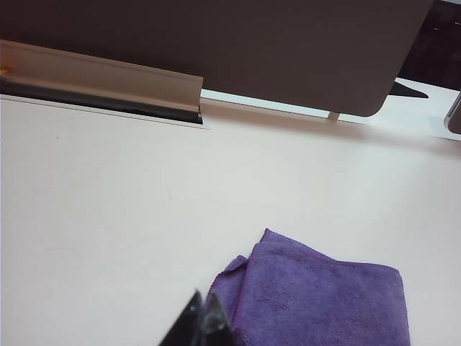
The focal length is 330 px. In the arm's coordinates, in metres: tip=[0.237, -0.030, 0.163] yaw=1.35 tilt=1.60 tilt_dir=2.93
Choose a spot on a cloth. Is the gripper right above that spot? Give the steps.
Cloth: pixel (325, 303)
Where the gripper would land: below the image
Gap right in the image ≈ 0.107 m
Gap up in the image ≈ 0.127 m
Image right, in the arm's axes = (cos(yaw), sin(yaw)) = (cos(1.35), sin(1.35)) = (0.219, 0.976)
Image up, in the arm's axes = (-sin(yaw), cos(yaw)) = (-0.976, 0.219)
Move = gap right · image right + gap up · image up = 0.107 · (0.219, 0.976) + 0.127 · (-0.976, 0.219) = (-0.101, 0.132) m
New position = tip + move = (0.237, -0.030) + (-0.101, 0.132) = (0.136, 0.102) m
Length of the move = √((-0.101)² + 0.132²) = 0.166 m
Lined up (within 0.02 m)? 0.166 ≥ 0.02, so no
